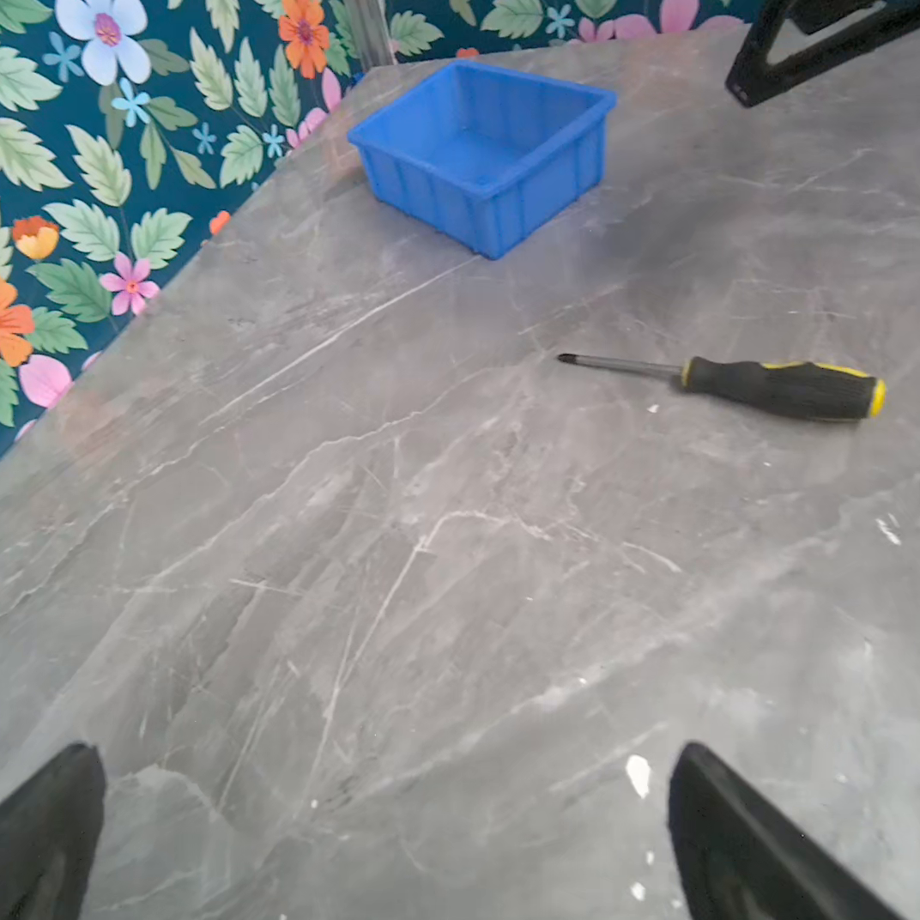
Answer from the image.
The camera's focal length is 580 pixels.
Operator: Tell me the gap between the fingertips and the black-and-yellow screwdriver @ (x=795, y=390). Round it. Write numbers in words.
Robot: Eleven inches
